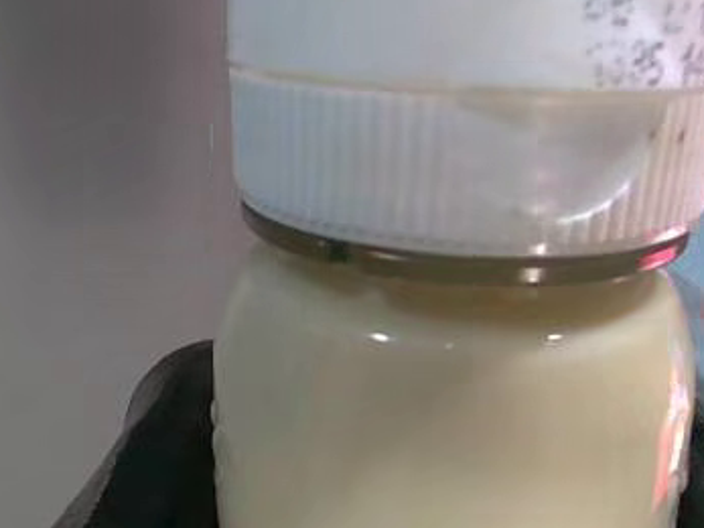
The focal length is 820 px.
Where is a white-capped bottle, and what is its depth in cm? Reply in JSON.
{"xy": [479, 118], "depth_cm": 5.4}
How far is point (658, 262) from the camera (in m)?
0.063
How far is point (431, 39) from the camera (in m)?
0.054
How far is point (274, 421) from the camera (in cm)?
6.1
